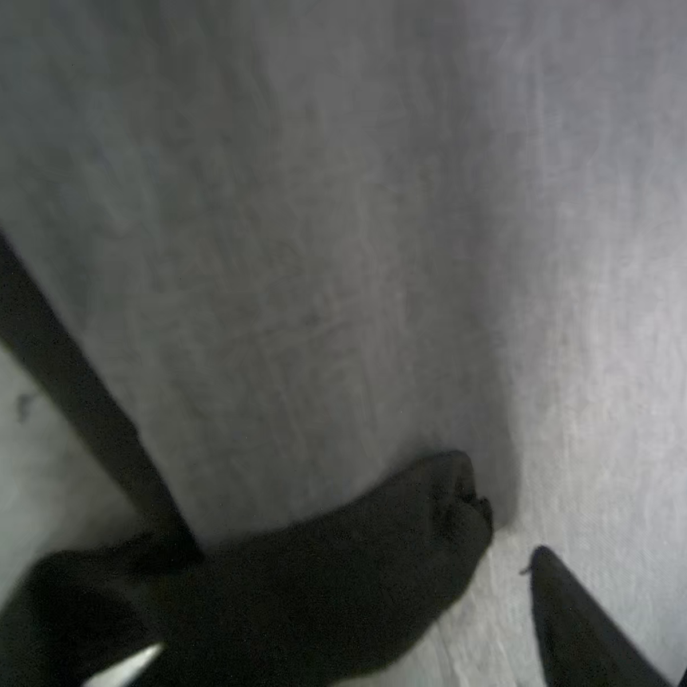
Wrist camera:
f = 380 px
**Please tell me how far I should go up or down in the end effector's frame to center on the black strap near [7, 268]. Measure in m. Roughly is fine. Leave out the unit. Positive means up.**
0.07

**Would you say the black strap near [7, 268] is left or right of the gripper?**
left

